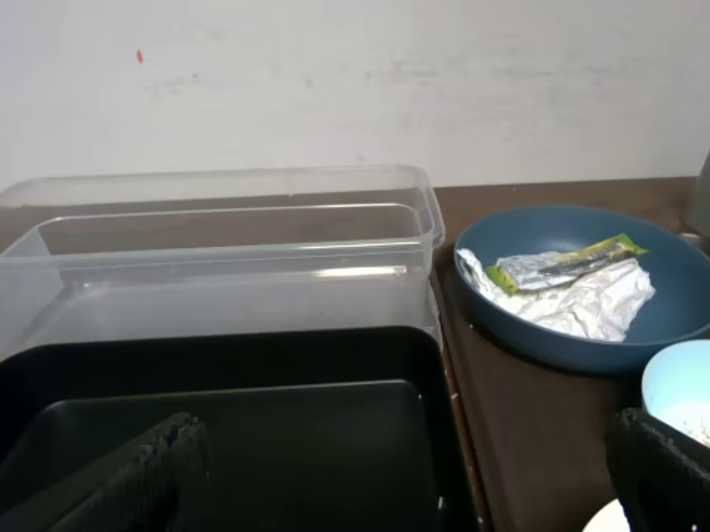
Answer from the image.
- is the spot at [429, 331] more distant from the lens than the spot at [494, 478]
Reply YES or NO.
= YES
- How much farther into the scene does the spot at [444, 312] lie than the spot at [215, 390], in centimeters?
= 5.2
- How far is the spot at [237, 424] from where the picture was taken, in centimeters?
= 31.0
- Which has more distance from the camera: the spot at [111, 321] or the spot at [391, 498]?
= spot at [111, 321]
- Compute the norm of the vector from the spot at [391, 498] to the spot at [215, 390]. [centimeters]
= 14.4
